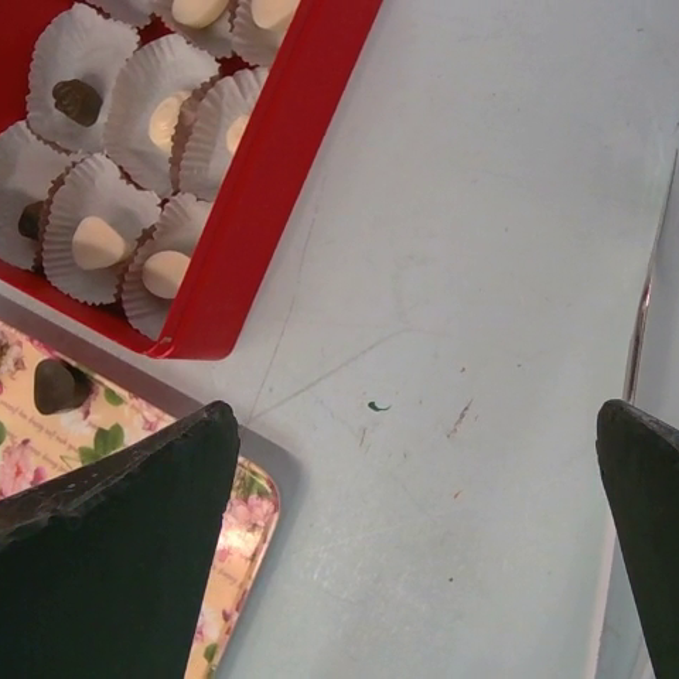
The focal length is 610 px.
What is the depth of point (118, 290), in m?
0.35
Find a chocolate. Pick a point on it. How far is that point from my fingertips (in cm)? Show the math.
Where the fingertips would meet: pixel (413, 413), depth ≈ 14.9 cm
Chocolate: pixel (60, 382), depth ≈ 36.0 cm
Forward = object depth − fingertip depth = 36.0 − 14.9 = 21.1 cm
Right of the fingertips ≈ -21.2 cm
Down from the fingertips ≈ 0.7 cm
Straight-line distance = √(forward² + right² + down²) = √(21.1² + (-21.2)² + 0.7²) = 29.9 cm
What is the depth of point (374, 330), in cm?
33.6
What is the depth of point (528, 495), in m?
0.31
